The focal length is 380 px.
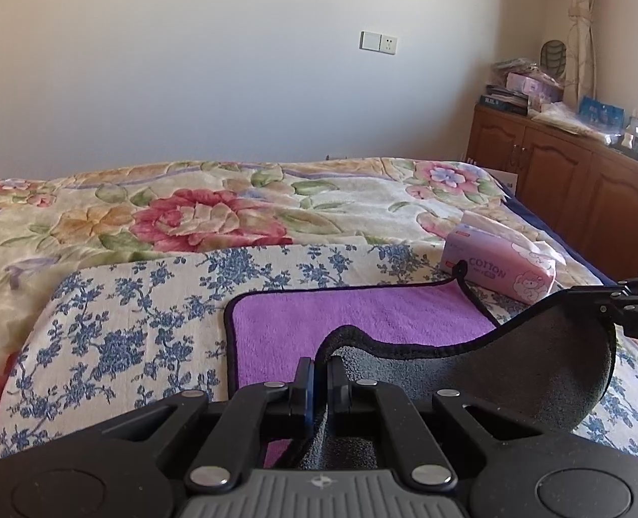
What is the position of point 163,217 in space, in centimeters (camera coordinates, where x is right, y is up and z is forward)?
(-26.0, 7.2, 58.9)

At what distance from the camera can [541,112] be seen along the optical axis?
123.6 centimetres

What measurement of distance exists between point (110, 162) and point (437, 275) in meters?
1.426

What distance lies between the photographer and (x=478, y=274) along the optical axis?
1.467 ft

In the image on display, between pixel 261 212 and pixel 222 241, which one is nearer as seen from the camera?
pixel 222 241

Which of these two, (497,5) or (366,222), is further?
(497,5)

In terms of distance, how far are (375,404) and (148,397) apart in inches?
8.77

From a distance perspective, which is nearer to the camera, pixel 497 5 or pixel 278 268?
pixel 278 268

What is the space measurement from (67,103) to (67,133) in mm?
128

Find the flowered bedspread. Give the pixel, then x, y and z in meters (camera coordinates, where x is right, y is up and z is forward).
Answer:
[209, 218], at (-0.183, 0.070, 0.607)

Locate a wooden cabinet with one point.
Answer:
(596,202)

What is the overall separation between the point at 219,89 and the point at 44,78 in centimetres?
77.4

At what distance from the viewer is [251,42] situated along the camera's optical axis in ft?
4.263

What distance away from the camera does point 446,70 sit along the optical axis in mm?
1539

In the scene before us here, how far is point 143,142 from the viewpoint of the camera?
136.8cm

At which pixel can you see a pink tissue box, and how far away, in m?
(501,270), 0.427 m

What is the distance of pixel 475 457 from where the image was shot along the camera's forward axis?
0.064 m

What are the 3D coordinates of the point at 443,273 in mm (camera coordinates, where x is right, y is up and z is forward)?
(164, -19, 477)

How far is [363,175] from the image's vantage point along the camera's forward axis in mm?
843

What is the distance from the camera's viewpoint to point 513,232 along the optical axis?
417 millimetres
